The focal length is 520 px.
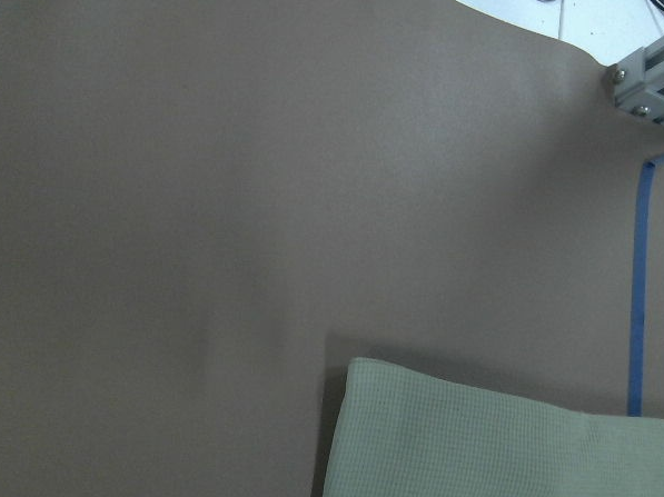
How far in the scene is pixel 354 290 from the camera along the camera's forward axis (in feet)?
0.823

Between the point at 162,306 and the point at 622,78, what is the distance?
1.007 feet

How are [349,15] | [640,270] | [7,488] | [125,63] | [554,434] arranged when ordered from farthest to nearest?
[640,270] > [349,15] > [554,434] > [125,63] > [7,488]

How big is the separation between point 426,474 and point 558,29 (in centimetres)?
43.5

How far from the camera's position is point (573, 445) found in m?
0.266

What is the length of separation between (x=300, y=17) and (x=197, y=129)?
88 mm

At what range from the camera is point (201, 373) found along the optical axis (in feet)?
0.724

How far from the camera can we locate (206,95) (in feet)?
0.821

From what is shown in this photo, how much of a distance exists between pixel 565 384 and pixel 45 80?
11.63 inches

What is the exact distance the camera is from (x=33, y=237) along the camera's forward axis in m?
0.213

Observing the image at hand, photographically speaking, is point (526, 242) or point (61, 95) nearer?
point (61, 95)

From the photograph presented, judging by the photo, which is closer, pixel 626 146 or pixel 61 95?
pixel 61 95

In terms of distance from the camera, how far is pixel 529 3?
0.485 metres

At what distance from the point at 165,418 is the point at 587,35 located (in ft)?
1.675

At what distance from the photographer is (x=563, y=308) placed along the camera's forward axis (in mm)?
287

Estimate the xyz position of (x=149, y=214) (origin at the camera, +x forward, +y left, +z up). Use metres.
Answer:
(0.230, 0.080, 0.015)

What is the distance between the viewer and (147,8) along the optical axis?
0.251m

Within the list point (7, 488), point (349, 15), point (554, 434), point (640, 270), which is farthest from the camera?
point (640, 270)

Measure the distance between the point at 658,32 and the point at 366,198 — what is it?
1.531 feet

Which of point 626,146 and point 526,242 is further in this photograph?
point 626,146

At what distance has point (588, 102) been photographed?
32.8cm

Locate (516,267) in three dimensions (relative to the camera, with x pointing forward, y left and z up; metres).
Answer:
(0.283, -0.102, -0.010)

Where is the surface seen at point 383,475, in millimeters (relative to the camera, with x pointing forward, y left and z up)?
(234, -23, -103)
